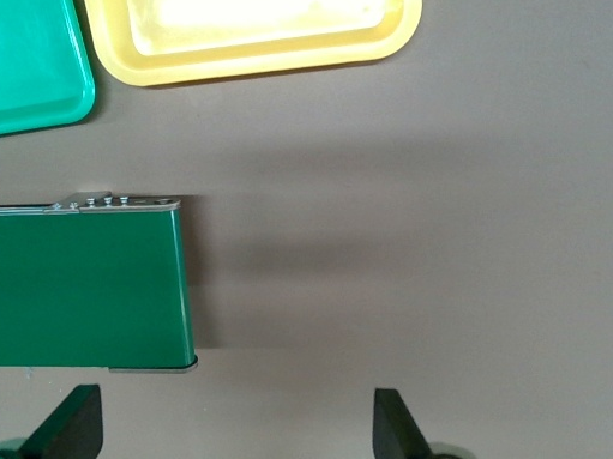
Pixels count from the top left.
Q1. How far forward must the end effector still travel before its fingertips draw even with the tray located at [182, 10]? Give it in cm.
A1. approximately 26 centimetres

Q2. how much do we shift the wrist sideways to center the fingers on the tray located at [182, 10]
Give it in cm.
A2. 6 centimetres left

Q3. Which way, up or down in the wrist camera picture, should the jaws move so they point straight at the tray located at [182, 10]?
A3. up

